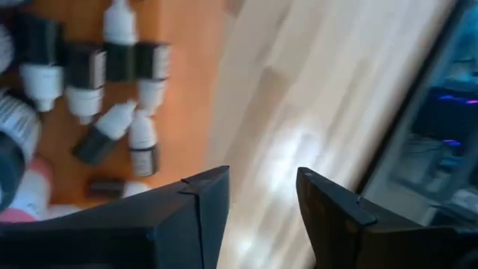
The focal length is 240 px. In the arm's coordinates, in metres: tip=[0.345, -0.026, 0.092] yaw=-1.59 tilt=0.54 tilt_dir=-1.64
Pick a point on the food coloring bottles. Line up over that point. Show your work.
Food coloring bottles: at (119, 63)
Spot straight below the gripper: (188, 114)
Gap right in the picture ≈ -0.045 m
Gap up in the picture ≈ 0.043 m
Picture right, in the arm's axes = (cos(yaw), sin(yaw)) = (cos(-1.59), sin(-1.59)) = (-0.019, -1.000)
Picture up, in the arm's axes = (-sin(yaw), cos(yaw)) = (1.000, -0.019)
Move = gap right · picture right + gap up · picture up = -0.045 · (-0.019, -1.000) + 0.043 · (1.000, -0.019) = (0.044, 0.044) m
Target = tip + move = (0.345, -0.026) + (0.044, 0.044) = (0.389, 0.018) m
Distance to move = √(0.044² + 0.044²) = 0.062 m
Lined up before the move (within 0.02 m)? 0.062 ≥ 0.02, so no
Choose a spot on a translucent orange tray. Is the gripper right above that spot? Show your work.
Translucent orange tray: at (187, 89)
Spot straight below the gripper: (188, 114)
Gap right in the picture ≈ 0.001 m
Gap up in the picture ≈ 0.020 m
Picture right, in the arm's axes = (cos(yaw), sin(yaw)) = (cos(-1.59), sin(-1.59)) = (-0.019, -1.000)
Picture up, in the arm's axes = (-sin(yaw), cos(yaw)) = (1.000, -0.019)
Move = gap right · picture right + gap up · picture up = 0.001 · (-0.019, -1.000) + 0.020 · (1.000, -0.019) = (0.020, -0.001) m
Target = tip + move = (0.345, -0.026) + (0.020, -0.001) = (0.365, -0.027) m
Distance to move = √(0.020² + (-0.001)²) = 0.02002 m
Lined up (within 0.02 m)? 0.02002 ≥ 0.02, so no
